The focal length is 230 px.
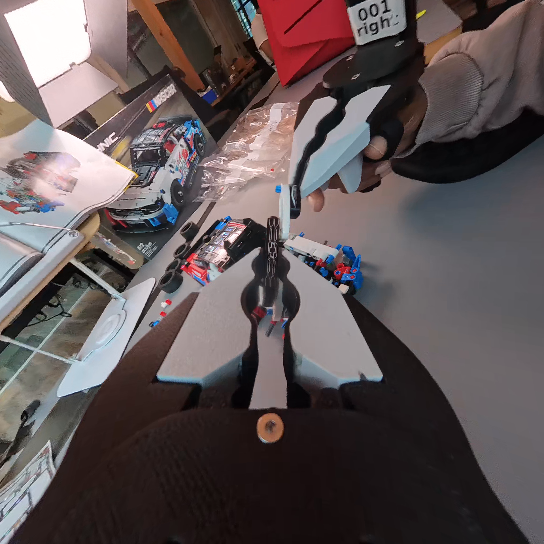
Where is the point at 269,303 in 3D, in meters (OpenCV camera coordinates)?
(-0.002, 0.019, 0.139)

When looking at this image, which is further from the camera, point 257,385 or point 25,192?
point 25,192

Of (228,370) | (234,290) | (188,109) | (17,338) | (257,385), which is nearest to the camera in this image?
(228,370)

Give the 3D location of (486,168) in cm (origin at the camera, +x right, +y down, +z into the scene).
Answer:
(22.1, -10.7, 23.5)

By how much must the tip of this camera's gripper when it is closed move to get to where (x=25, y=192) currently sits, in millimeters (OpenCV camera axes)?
(-405, -116, 222)

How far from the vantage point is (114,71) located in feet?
1.769

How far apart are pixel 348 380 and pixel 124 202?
632 millimetres

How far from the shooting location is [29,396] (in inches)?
82.56

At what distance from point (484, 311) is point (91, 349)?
590 mm

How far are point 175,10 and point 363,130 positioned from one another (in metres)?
6.999

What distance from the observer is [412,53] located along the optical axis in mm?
165

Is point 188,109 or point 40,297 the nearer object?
point 188,109

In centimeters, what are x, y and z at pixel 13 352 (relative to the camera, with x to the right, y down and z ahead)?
(-359.5, 111.3, 317.3)

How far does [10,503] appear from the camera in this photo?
28.2cm

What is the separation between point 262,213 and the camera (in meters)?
0.439

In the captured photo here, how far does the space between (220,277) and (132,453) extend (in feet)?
0.226

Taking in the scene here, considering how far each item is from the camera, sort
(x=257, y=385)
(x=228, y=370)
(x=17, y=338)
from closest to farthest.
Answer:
(x=228, y=370)
(x=257, y=385)
(x=17, y=338)

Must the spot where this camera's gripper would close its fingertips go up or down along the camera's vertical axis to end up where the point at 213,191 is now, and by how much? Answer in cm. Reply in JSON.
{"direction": "up", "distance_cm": 21.0}

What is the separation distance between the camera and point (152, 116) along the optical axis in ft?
1.804

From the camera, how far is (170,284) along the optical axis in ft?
1.368

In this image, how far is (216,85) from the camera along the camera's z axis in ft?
8.498

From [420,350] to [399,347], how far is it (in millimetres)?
129

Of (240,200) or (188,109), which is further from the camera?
(188,109)

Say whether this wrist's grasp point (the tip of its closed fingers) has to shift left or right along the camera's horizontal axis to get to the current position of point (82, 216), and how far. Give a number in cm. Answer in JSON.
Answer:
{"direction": "left", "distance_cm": 33.1}

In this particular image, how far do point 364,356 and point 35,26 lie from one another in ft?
2.201

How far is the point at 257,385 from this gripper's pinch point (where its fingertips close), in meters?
0.146

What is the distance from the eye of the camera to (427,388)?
0.203 feet
